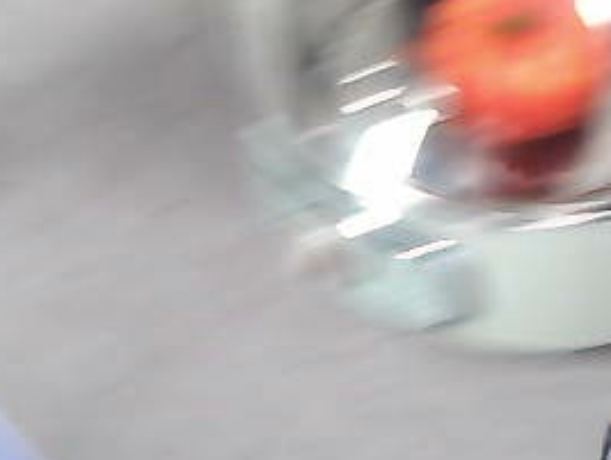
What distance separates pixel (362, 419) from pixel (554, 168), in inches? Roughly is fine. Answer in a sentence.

Pixel (554, 168) lies at a distance from pixel (362, 419) of about 6 in.

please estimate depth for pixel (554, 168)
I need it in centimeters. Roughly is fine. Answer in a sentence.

Measured from the camera, pixel (554, 168) is 50 cm away.

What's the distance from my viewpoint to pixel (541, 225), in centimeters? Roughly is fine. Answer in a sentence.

The distance from the camera to pixel (541, 225) is 38 cm.

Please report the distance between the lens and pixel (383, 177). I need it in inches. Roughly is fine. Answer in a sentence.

Seen from the camera, pixel (383, 177) lies at a depth of 16 in.

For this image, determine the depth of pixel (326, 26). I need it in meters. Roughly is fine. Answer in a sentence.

Measured from the camera, pixel (326, 26) is 0.52 m away.

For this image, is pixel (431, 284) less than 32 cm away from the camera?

No

